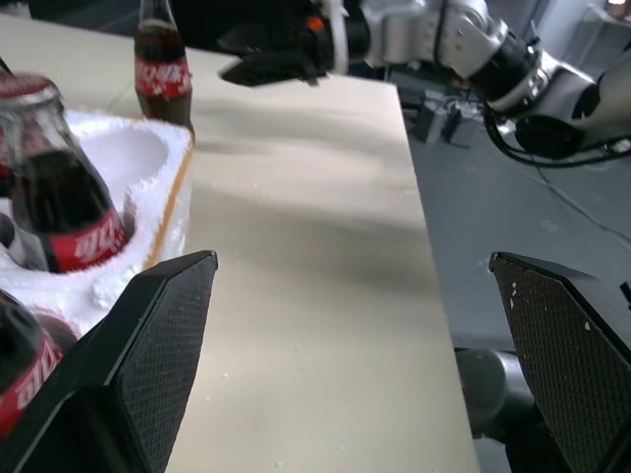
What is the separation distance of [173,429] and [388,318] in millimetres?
279

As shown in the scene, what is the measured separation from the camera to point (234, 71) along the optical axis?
39.2cm

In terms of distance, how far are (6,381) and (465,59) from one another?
1.325 ft

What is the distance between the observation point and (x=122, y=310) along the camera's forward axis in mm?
67

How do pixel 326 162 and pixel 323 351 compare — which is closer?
pixel 323 351

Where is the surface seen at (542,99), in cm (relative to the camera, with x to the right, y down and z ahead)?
(21.4, -12.9, 37.6)

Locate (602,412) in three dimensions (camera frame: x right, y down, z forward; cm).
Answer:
(4.5, 2.8, 6.3)

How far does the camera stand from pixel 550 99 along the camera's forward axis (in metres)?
0.372

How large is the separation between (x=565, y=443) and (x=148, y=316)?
0.077 m

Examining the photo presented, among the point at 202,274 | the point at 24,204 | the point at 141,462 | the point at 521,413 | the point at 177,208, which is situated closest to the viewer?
the point at 141,462

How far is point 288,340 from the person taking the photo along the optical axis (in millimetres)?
307

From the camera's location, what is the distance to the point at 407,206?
1.474 feet

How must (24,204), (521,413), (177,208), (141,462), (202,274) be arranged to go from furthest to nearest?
(521,413)
(177,208)
(24,204)
(202,274)
(141,462)

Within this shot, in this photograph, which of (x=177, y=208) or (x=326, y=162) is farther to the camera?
(x=326, y=162)

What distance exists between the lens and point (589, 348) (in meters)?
0.066

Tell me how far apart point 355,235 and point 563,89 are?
0.235 meters

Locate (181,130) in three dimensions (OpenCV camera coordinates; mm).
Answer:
(-104, -82, 313)

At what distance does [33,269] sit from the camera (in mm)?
215

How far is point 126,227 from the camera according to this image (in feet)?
0.830

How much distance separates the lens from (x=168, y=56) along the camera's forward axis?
1.252ft

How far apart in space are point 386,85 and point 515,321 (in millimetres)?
683

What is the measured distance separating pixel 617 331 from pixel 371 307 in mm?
283

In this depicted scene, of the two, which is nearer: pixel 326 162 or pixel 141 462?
pixel 141 462
